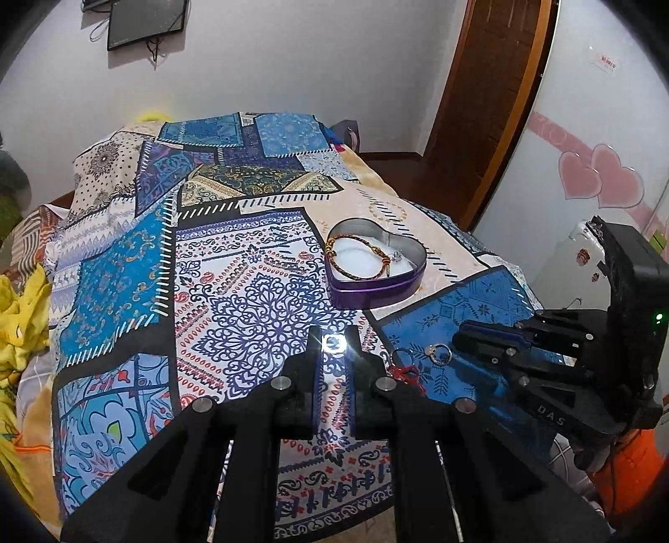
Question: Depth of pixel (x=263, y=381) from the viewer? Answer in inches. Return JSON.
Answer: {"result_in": 6.7}

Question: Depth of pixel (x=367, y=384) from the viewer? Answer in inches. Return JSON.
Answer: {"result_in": 3.1}

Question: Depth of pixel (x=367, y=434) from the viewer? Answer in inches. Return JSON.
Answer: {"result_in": 2.6}

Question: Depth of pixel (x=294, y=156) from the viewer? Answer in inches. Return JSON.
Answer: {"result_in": 25.6}

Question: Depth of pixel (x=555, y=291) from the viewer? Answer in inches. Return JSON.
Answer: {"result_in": 27.0}

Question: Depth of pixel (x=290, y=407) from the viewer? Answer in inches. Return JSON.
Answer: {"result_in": 2.8}

